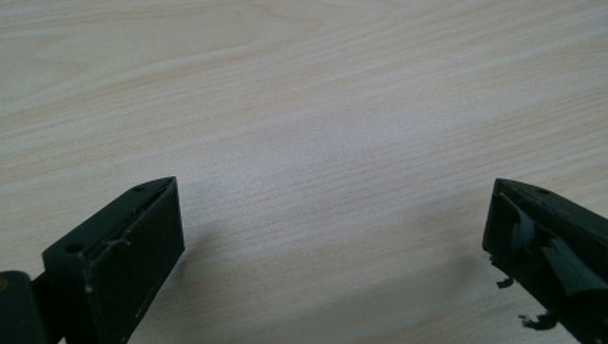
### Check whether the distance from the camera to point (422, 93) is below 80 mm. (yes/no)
no

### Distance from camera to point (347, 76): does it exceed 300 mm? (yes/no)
no

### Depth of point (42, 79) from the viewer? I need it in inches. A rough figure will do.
Depth: 5 in.

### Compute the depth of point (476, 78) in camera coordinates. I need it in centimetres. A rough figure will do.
About 14 cm.

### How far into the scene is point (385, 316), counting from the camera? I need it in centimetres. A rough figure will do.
Approximately 10 cm.

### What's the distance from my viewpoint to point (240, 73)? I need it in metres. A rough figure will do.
It's 0.14 m away.

